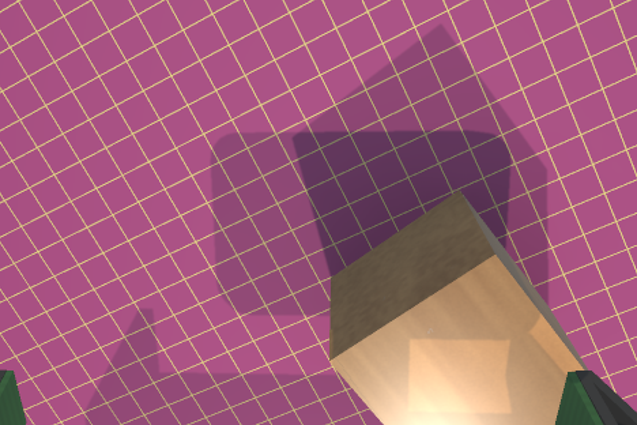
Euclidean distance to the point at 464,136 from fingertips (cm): 10.3
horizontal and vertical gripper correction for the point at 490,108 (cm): 5.5 right and 1.6 up
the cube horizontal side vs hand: right
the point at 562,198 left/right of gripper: right
